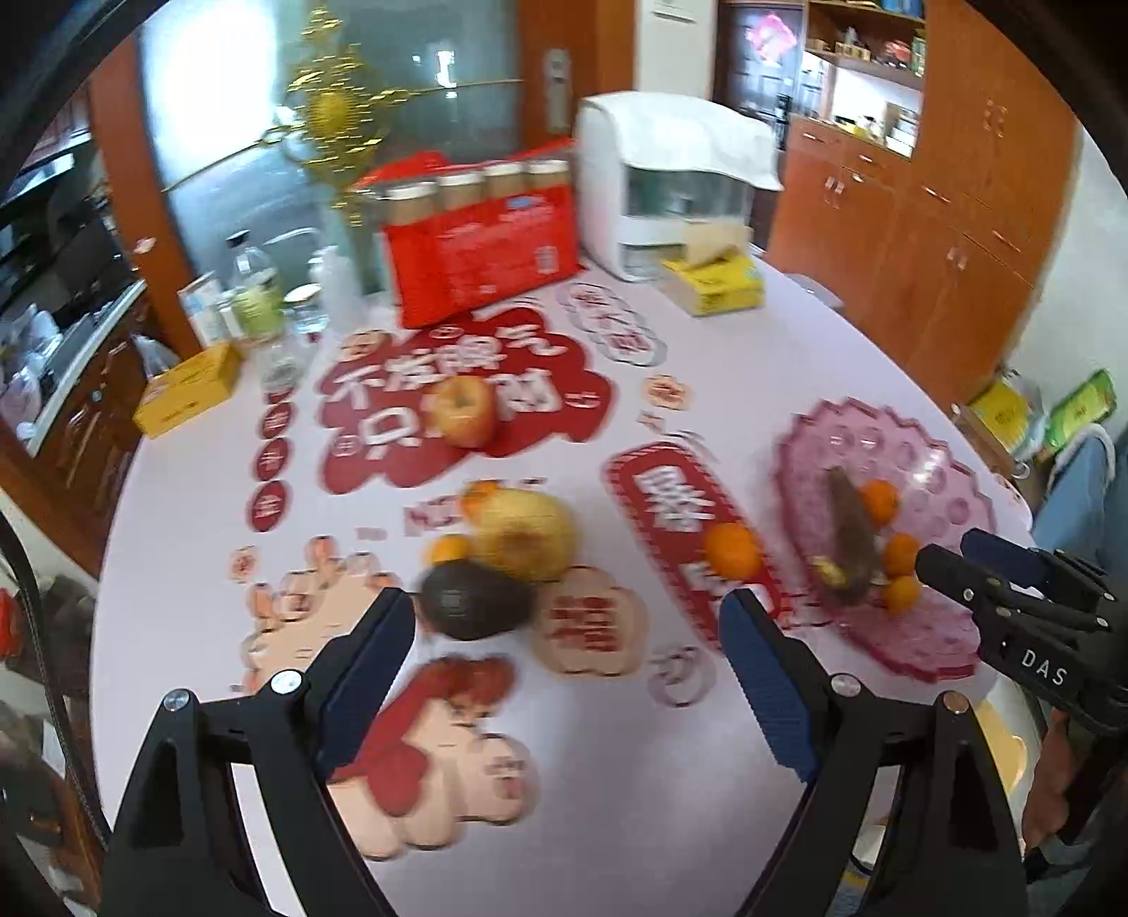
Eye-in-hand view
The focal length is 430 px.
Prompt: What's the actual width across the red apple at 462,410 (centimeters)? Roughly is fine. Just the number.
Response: 7

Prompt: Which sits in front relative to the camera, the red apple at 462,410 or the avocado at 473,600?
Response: avocado

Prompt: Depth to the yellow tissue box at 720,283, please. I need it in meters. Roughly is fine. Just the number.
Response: 0.52

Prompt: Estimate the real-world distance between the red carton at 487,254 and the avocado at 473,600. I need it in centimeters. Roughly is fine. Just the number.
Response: 45

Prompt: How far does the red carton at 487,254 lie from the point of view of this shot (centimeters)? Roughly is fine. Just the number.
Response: 51

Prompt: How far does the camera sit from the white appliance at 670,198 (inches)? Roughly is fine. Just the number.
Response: 20

